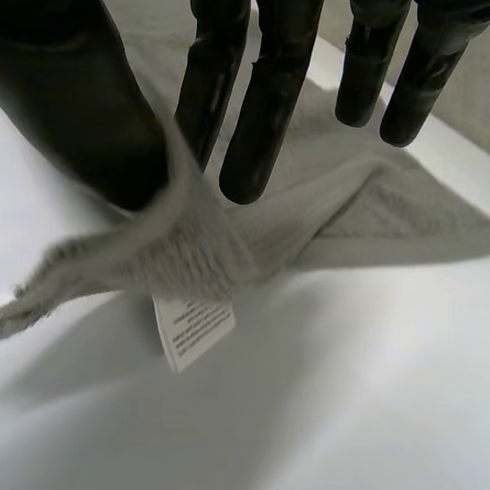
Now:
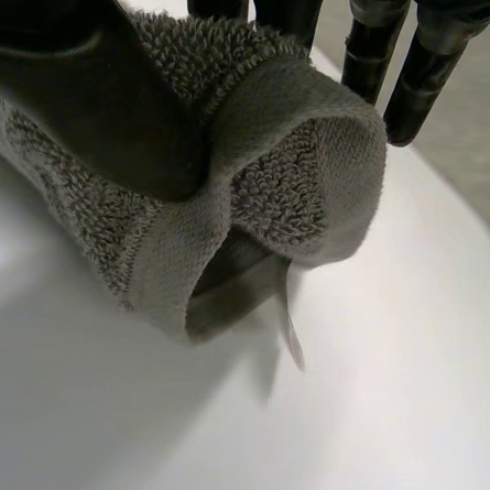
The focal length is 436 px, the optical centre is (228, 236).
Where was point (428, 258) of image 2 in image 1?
out of view
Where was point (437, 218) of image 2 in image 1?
out of view
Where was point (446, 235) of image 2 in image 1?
out of view
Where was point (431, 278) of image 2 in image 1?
out of view
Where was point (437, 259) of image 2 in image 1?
out of view
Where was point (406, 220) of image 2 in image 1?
out of view
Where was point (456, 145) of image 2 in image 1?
out of view
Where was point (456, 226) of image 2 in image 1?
out of view
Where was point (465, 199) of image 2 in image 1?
out of view
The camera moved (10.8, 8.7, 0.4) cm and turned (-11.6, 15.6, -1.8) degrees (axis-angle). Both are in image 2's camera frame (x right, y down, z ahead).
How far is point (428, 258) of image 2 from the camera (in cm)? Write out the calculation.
Same point in image 1: out of view, so can't triangulate
Estimated depth ≈ 48.0 cm
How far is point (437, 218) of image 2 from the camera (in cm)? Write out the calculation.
Same point in image 1: out of view, so can't triangulate
Estimated depth ≈ 54.8 cm
